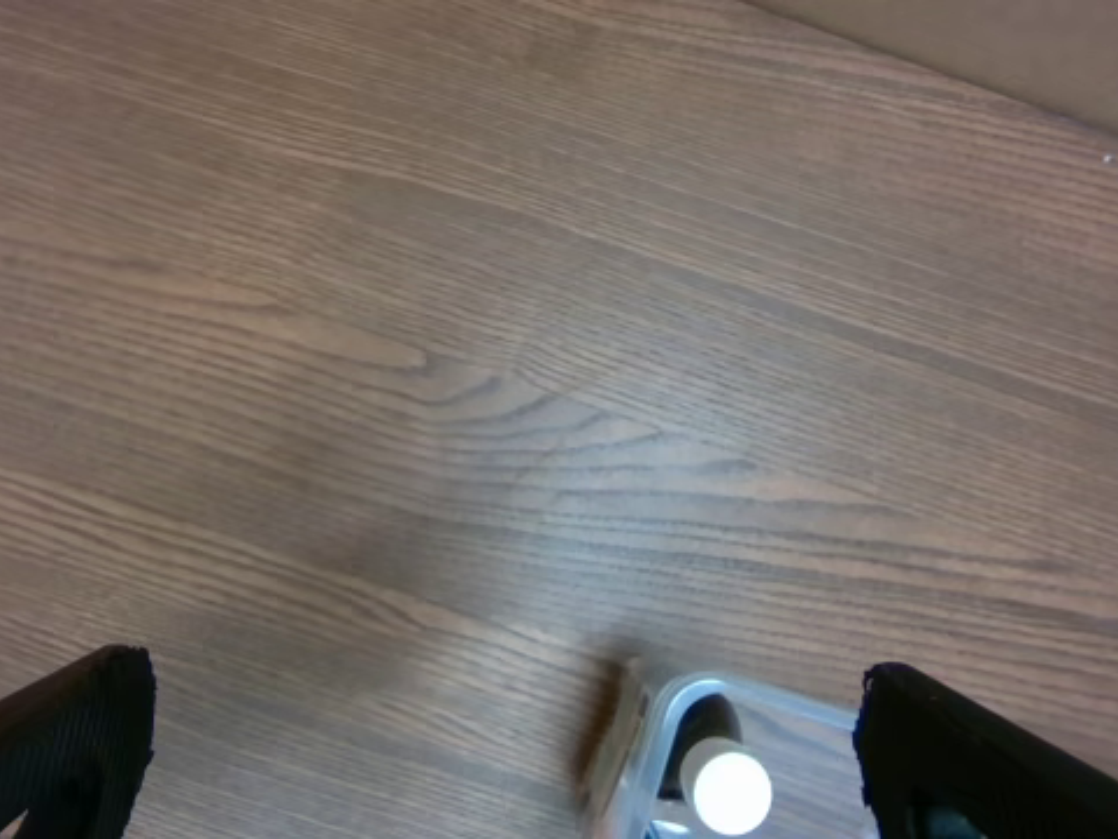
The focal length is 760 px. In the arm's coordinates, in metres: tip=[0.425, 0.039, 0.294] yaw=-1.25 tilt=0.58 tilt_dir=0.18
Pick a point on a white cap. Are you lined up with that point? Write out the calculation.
White cap: pixel (725, 779)
Where the gripper would land: (448, 552)
Gap right in the image ≈ 0.101 m
Gap up in the image ≈ -0.077 m
Image right, in the arm's axes = (cos(yaw), sin(yaw)) = (cos(-1.25), sin(-1.25)) = (0.315, -0.949)
Image up, in the arm's axes = (-sin(yaw), cos(yaw)) = (0.949, 0.315)
Move = gap right × image right + gap up × image up = 0.101 × (0.315, -0.949) + (-0.077) × (0.949, 0.315) = (-0.041, -0.120) m
Target = tip + move = (0.425, 0.039) + (-0.041, -0.120) = (0.384, -0.081) m
Distance to move = √((-0.041)² + (-0.120)²) = 0.127 m
Lined up (within 0.02 m)? 0.127 ≥ 0.02, so no
